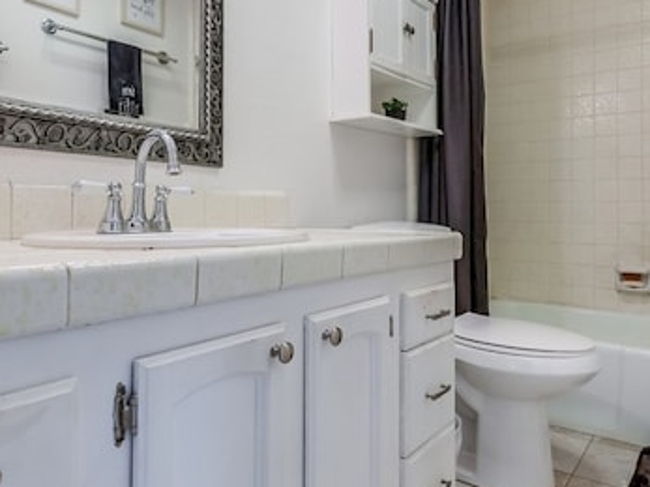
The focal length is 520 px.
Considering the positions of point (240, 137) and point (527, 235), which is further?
point (527, 235)

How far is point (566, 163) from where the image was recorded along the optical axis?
2.69 meters

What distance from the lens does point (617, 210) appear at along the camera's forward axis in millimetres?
2543

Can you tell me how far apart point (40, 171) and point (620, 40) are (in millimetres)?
2664

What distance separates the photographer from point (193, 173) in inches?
52.4

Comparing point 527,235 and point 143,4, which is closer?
point 143,4

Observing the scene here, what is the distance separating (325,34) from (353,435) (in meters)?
1.27

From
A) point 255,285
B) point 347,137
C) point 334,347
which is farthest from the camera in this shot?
point 347,137

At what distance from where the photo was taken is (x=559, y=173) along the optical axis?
272 cm

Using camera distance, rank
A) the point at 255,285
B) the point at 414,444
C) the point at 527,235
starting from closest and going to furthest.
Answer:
the point at 255,285 < the point at 414,444 < the point at 527,235

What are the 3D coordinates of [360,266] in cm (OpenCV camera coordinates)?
(7, 4, 99)

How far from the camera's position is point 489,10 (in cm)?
289

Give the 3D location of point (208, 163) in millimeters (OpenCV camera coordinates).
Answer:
(-297, -210, 1355)

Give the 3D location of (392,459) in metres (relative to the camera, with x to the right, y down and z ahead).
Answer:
(0.15, 0.45, 1.12)

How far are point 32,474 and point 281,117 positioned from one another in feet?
3.94

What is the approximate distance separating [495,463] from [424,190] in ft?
3.46

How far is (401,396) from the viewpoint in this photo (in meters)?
1.15

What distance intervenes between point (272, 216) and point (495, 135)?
192cm

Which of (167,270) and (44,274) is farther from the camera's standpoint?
(167,270)

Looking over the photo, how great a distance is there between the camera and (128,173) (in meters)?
1.20

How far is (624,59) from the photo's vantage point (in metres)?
2.48

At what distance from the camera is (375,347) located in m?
1.06

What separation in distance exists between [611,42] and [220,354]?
2671mm
